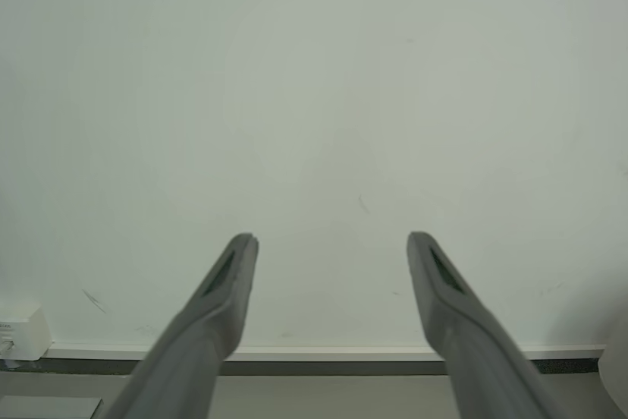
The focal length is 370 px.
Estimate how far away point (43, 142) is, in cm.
54.1
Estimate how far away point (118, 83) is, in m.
0.511
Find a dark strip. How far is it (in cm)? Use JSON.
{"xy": [61, 366], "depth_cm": 69.8}
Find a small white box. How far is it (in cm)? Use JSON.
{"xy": [14, 322], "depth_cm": 62.0}
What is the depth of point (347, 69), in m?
0.511
